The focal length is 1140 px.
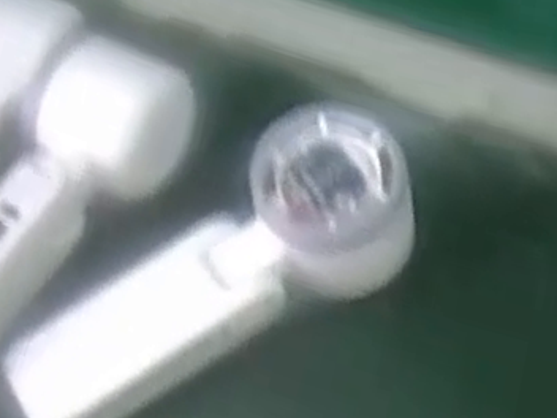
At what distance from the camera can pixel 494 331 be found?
19.29 inches

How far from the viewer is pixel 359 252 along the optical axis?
42.5 cm

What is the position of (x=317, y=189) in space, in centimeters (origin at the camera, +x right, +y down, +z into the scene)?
(1.4, -0.7, 42.2)

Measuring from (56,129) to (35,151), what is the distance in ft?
0.039

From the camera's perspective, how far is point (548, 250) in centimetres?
48.3

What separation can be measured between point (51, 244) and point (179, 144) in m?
0.070

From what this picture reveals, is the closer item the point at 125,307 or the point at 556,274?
the point at 125,307

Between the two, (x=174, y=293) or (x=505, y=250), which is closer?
(x=174, y=293)

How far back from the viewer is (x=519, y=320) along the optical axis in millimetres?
488

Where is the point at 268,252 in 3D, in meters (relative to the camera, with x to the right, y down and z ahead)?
(-0.004, 0.016, 0.430)

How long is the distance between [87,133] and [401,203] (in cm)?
12.5

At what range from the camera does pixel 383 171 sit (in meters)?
0.417

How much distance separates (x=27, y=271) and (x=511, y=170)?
20.2cm

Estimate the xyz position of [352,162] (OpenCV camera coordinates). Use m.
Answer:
(0.027, -0.017, 0.424)

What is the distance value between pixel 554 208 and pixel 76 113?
20.1 centimetres

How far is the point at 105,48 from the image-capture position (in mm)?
452

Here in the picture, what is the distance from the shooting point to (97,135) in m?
0.447

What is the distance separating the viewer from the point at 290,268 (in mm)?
425

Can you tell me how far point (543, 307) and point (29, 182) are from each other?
21.9 cm

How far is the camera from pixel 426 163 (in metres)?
0.479
